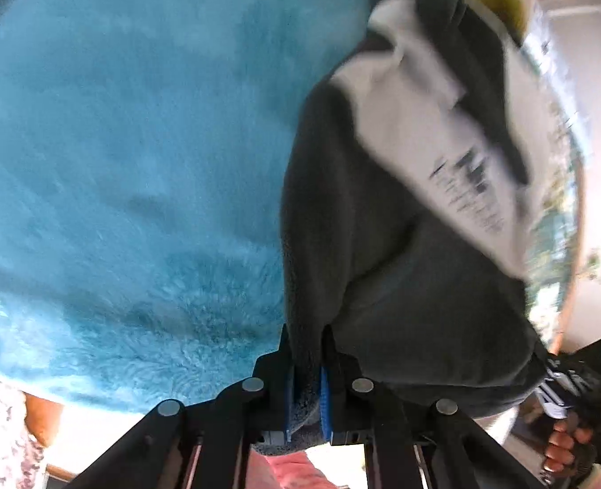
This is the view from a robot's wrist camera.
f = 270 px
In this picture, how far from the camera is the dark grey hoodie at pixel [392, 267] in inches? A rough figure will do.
From the viewpoint of this photo, the dark grey hoodie at pixel [392, 267] is 8 in away.
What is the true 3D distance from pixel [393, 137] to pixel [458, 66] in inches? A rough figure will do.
The actual distance between pixel [393, 137] and pixel [458, 66] is close to 5 in.
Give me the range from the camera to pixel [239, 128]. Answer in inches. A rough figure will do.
The estimated depth of pixel [239, 128] from the camera is 6 in.
